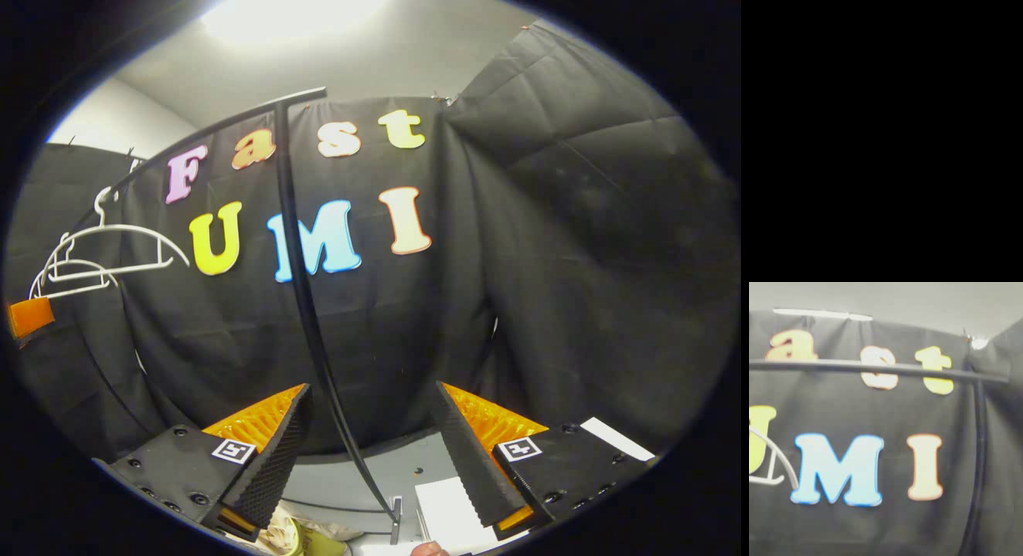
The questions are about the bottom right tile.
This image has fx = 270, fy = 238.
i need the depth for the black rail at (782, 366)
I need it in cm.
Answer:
37.9 centimeters
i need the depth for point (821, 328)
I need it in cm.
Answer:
119.7 centimeters
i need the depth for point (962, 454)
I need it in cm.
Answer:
118.8 centimeters
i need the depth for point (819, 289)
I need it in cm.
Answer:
240.0 centimeters
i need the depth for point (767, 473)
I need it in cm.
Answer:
90.5 centimeters
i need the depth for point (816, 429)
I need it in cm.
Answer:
102.6 centimeters
